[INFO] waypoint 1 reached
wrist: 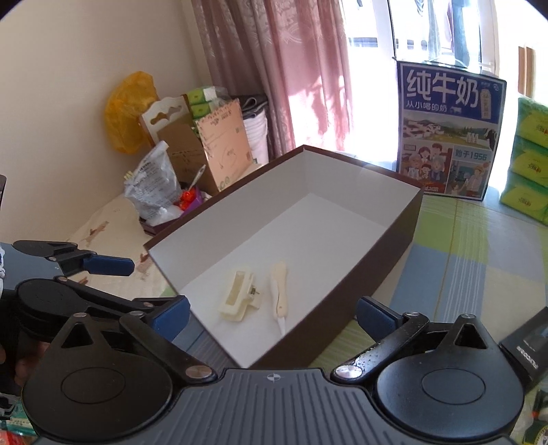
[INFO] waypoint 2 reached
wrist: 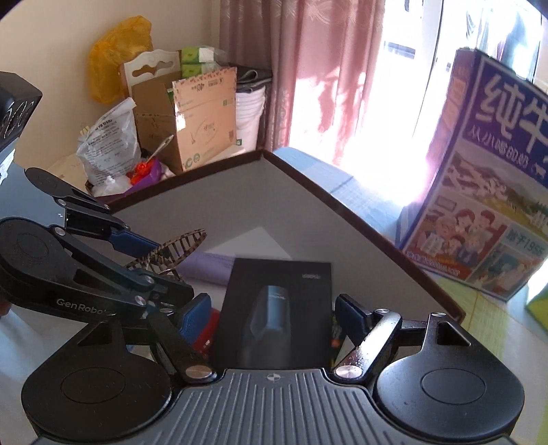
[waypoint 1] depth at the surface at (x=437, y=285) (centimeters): 32
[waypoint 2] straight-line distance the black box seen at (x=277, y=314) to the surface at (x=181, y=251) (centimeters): 13
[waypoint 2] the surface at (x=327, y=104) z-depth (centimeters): 120
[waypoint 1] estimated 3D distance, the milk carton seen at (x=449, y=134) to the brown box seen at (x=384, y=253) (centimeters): 29
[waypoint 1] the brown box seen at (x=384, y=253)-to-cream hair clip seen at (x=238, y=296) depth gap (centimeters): 6
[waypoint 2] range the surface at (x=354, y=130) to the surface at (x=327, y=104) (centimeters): 20
